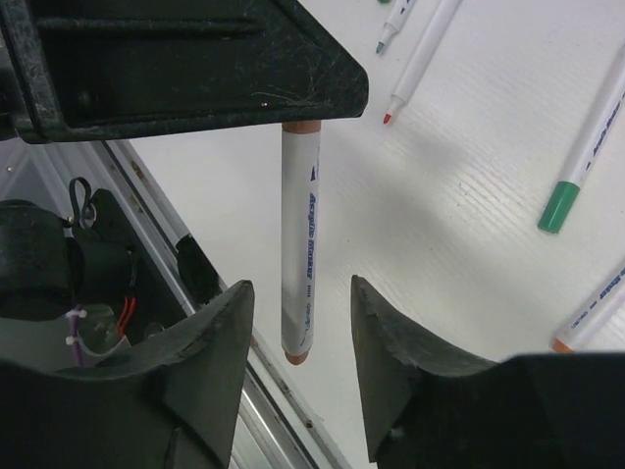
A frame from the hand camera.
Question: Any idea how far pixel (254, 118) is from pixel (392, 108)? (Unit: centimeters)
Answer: Close to 20.5 centimeters.

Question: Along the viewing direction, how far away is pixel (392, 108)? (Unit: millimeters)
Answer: It's about 285 millimeters away.

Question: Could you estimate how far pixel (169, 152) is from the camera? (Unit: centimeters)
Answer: It's about 39.7 centimeters away.

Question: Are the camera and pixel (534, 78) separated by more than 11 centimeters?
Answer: yes

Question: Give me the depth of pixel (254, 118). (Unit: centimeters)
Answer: Pixel (254, 118) sits about 10.5 centimeters away.

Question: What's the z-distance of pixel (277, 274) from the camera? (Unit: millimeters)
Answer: I'd estimate 323 millimeters.

